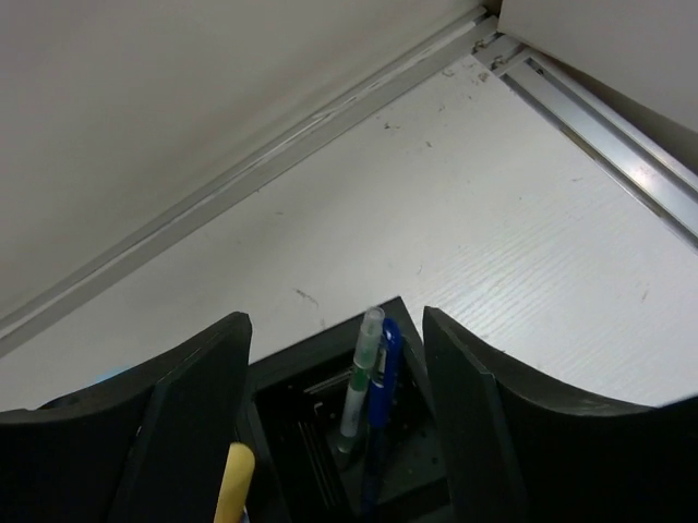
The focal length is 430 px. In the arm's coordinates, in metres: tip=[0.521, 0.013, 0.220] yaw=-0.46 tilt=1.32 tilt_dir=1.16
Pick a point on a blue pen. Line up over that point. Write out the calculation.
Blue pen: pixel (384, 381)
Spot straight below the gripper: (362, 351)
Gap right in the image ≈ 0.006 m
Gap up in the image ≈ -0.010 m
Image right, in the arm's axes = (cos(yaw), sin(yaw)) = (cos(-0.46), sin(-0.46)) = (0.896, -0.444)
Image up, in the arm's axes = (-sin(yaw), cos(yaw)) = (0.444, 0.896)
Move = gap right × image right + gap up × image up = 0.006 × (0.896, -0.444) + (-0.010) × (0.444, 0.896) = (0.001, -0.012) m
Goal = tip + move = (0.521, 0.013) + (0.001, -0.012) = (0.522, 0.001) m
Length of the move = √(0.001² + (-0.012)²) = 0.012 m
Already lined up (within 0.02 m)? 0.012 < 0.02, so yes
